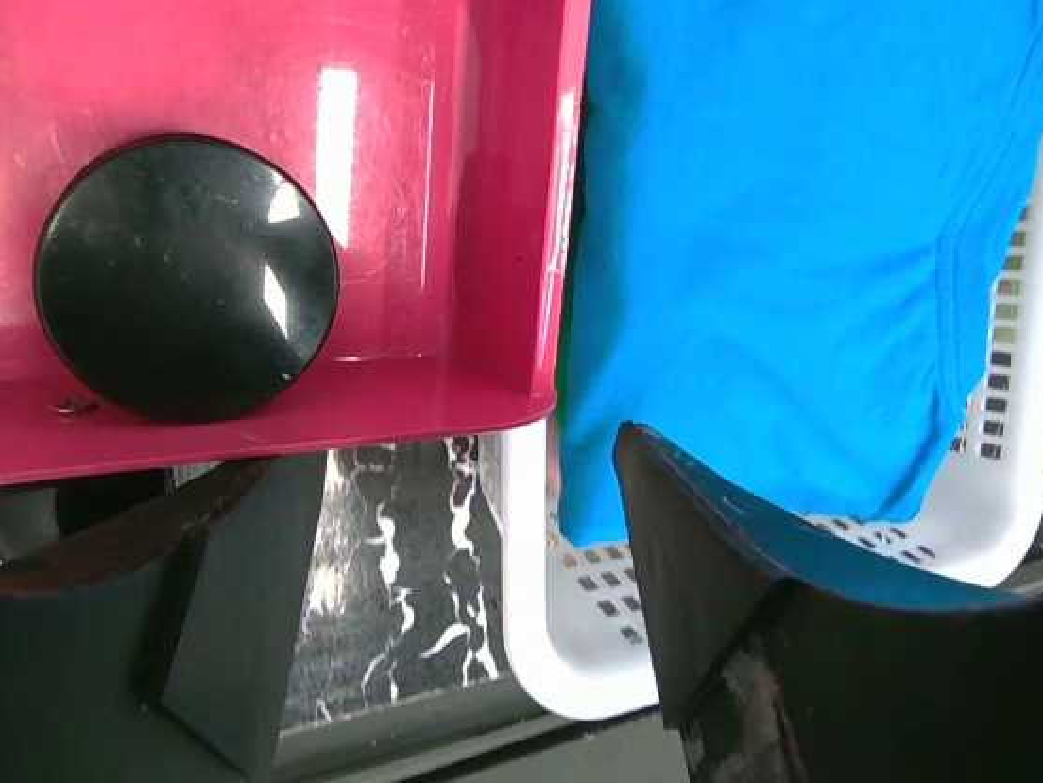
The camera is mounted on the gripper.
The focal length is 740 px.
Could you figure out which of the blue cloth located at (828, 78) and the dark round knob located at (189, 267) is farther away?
The blue cloth.
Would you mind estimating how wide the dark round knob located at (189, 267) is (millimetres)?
44 millimetres.
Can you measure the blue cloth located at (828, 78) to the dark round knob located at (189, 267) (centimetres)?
22.4 centimetres.
